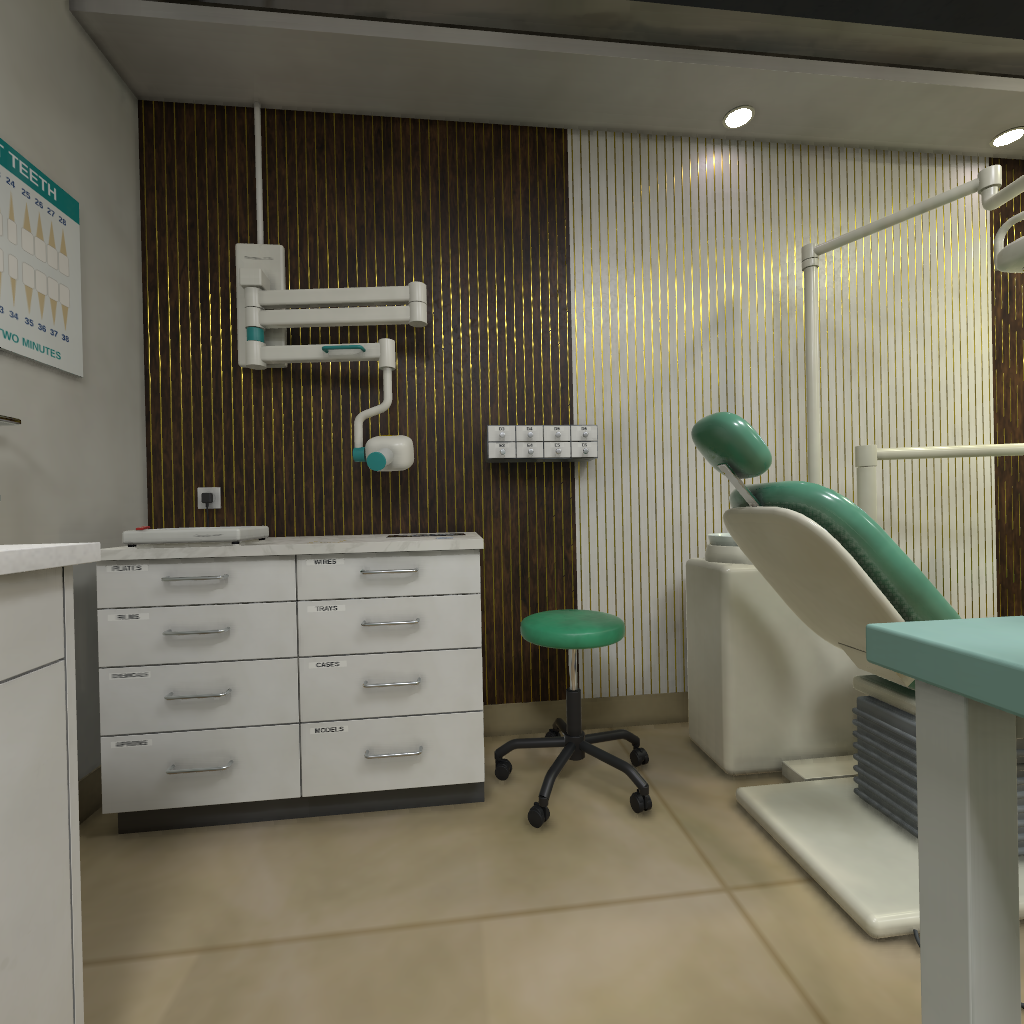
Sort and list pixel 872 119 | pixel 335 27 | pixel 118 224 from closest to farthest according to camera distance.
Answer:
pixel 335 27 < pixel 118 224 < pixel 872 119

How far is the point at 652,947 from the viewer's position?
1083mm

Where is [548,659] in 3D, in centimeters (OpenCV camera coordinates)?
(15.5, 62.7, 214.2)

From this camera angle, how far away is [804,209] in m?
2.278

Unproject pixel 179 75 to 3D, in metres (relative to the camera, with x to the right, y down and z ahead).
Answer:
(-1.221, -1.603, 1.850)

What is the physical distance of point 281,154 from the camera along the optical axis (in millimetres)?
2015

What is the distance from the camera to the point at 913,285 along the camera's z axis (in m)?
2.342

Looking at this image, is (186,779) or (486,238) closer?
(186,779)

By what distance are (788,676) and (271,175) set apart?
2733 millimetres

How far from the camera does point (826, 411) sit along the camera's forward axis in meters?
2.292

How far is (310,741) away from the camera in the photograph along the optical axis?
1.509 m

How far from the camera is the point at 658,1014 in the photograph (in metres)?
0.940

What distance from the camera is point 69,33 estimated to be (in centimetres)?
160.4

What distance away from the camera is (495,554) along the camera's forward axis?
2116 millimetres

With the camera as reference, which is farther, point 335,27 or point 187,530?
point 335,27

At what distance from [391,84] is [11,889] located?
8.095 ft

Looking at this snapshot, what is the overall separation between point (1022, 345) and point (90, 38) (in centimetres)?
400.9

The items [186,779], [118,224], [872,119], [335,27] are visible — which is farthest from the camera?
[872,119]

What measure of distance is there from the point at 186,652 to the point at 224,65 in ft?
6.719

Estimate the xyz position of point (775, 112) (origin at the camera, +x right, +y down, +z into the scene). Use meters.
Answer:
(1.091, -1.655, 2.086)

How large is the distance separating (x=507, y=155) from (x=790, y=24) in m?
1.159

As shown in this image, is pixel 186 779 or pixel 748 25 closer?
pixel 186 779

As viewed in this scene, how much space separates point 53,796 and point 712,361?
2.414m
